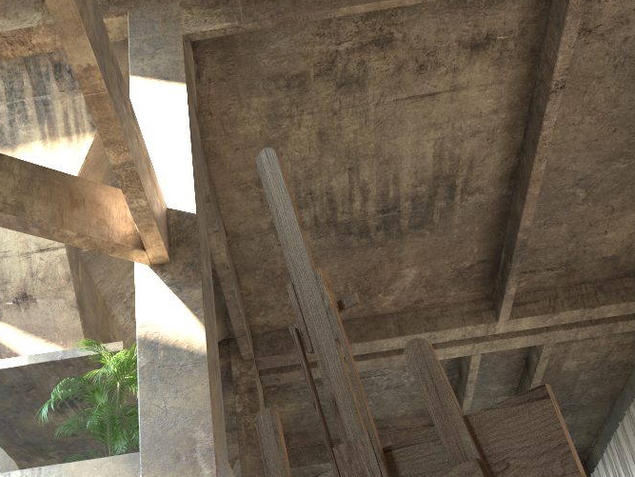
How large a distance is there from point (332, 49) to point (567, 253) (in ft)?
21.4

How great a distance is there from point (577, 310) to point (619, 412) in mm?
5924

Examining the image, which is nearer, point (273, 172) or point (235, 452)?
point (273, 172)

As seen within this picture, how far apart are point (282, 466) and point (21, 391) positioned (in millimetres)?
9392

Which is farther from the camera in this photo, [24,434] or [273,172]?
[24,434]

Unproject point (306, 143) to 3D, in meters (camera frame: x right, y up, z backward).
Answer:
(-0.17, 1.31, -11.94)

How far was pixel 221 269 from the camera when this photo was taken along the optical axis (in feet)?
42.8

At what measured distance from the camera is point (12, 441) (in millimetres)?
10972

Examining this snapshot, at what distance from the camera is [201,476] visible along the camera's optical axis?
20.8 feet

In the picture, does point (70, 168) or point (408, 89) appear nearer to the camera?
point (70, 168)

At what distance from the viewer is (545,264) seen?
15145 mm

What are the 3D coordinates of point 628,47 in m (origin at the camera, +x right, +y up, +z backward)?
(4.01, 2.44, -11.45)

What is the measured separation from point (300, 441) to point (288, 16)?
12465mm

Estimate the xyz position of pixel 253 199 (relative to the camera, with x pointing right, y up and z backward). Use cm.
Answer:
(-96, 57, -1269)

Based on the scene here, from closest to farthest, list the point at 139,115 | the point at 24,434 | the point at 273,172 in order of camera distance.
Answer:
1. the point at 273,172
2. the point at 139,115
3. the point at 24,434

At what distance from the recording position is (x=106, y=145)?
641cm

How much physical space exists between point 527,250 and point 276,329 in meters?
4.72

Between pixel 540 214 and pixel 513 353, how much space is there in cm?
461

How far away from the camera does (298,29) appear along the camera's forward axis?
34.3ft

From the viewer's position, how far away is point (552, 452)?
1.20 m

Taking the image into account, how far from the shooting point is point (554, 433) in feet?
3.94

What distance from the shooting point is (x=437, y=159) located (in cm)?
1260

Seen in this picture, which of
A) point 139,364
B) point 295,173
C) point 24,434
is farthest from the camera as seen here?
point 295,173
